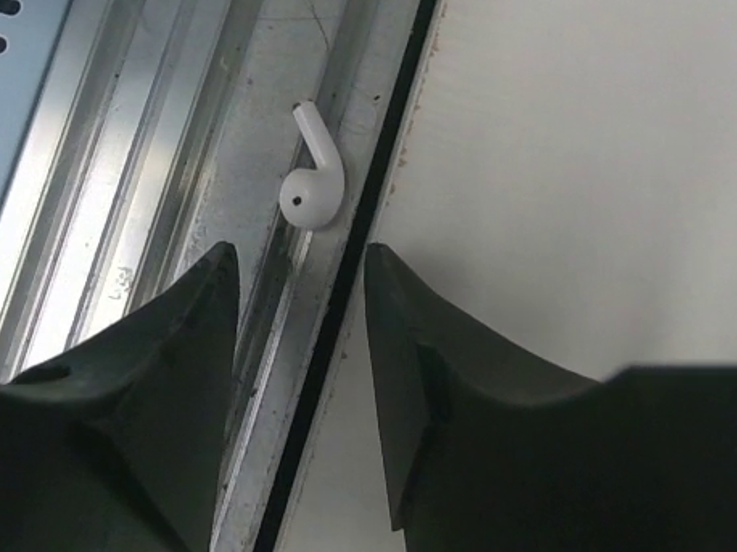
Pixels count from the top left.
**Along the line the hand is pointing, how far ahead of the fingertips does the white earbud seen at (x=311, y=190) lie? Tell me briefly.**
The approach-axis offset between the TCP and the white earbud seen at (x=311, y=190) is 17 mm.

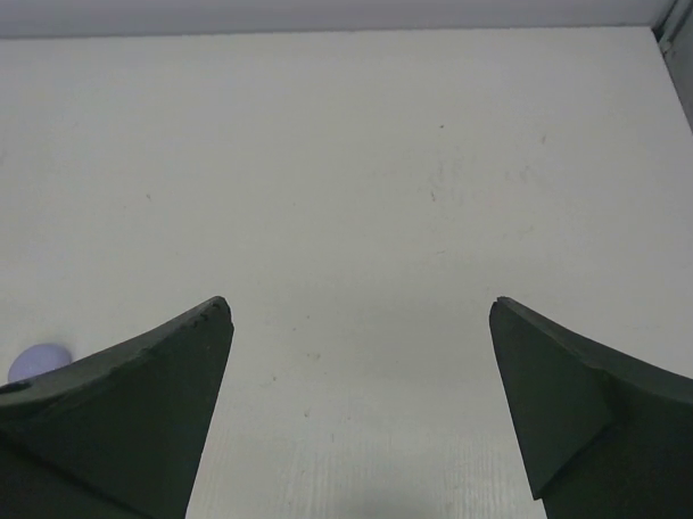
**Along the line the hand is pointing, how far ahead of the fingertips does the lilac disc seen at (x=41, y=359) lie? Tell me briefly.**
The approach-axis offset between the TCP and the lilac disc seen at (x=41, y=359) is 95 mm.

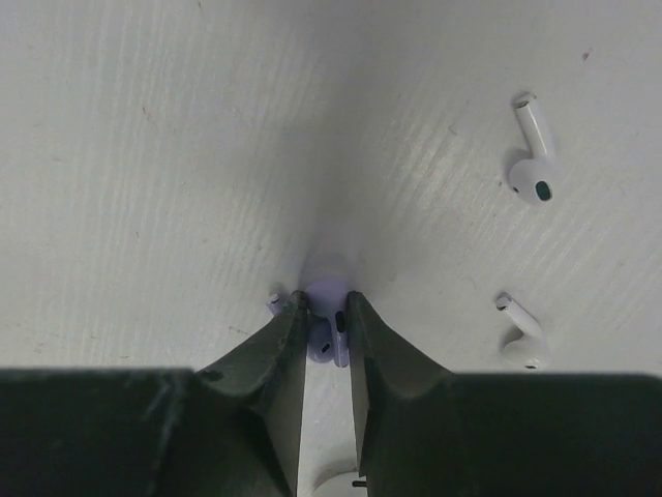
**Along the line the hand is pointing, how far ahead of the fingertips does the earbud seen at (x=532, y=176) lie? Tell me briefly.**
The approach-axis offset between the TCP and the earbud seen at (x=532, y=176) is 12 mm.

